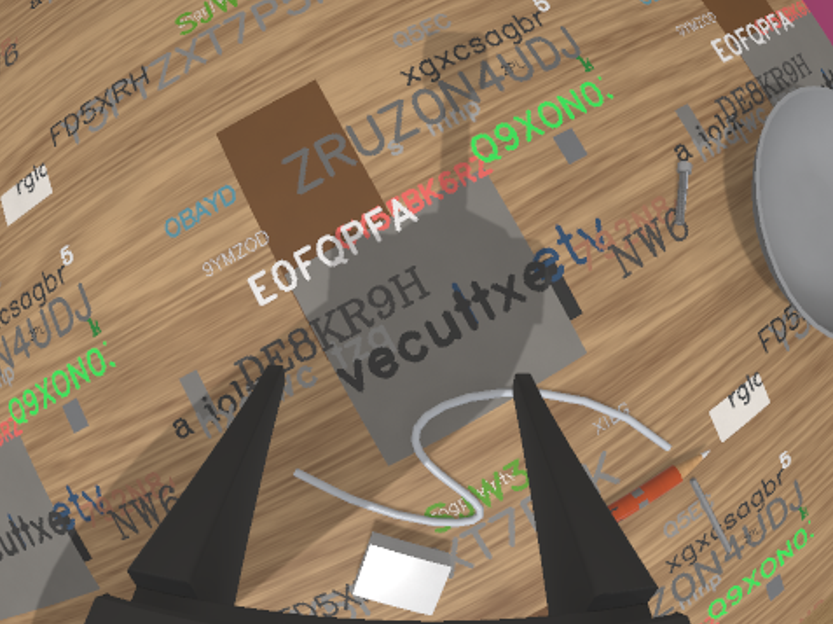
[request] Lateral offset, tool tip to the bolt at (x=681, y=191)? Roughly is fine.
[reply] 16 cm to the right
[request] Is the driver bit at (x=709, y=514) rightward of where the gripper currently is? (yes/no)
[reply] yes
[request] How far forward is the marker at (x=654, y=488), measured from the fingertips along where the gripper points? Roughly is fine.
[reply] 5 cm
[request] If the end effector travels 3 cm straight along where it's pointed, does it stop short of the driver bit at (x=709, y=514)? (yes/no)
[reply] yes
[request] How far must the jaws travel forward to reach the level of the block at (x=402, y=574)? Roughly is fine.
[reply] 2 cm
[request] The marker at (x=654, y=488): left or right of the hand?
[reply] right
